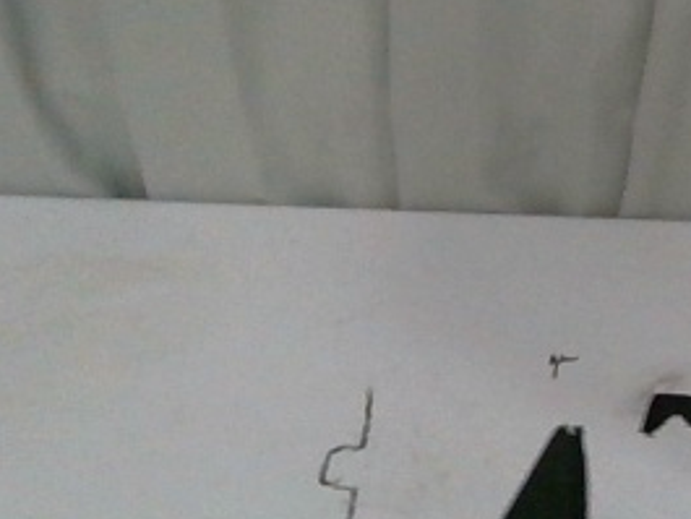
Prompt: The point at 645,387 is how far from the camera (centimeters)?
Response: 43.5 centimeters

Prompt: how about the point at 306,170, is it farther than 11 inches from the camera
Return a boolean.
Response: true

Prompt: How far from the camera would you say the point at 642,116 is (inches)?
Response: 18.6 inches

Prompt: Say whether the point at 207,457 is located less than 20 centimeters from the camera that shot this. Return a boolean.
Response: false

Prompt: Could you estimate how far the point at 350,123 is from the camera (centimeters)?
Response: 51.3 centimeters

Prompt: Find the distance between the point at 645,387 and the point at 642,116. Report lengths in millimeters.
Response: 128 millimeters

